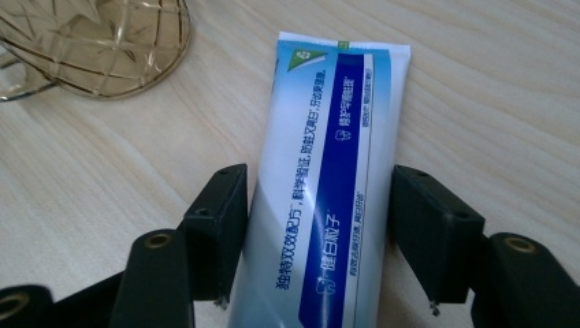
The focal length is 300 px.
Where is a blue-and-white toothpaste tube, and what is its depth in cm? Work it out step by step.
Pixel: (307, 284)
Edge pixels: (257, 178), (388, 194)
Size in the image = √((388 − 257)² + (194 − 178)²) = 132 px
Real size ≈ 3.8 cm
Distance from the camera = focal length × real size ÷ size in the image = 300 × 3.8 ÷ 132 = 8.6 cm
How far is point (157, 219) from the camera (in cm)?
11.4
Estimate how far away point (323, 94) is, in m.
0.110
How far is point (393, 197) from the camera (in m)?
0.090
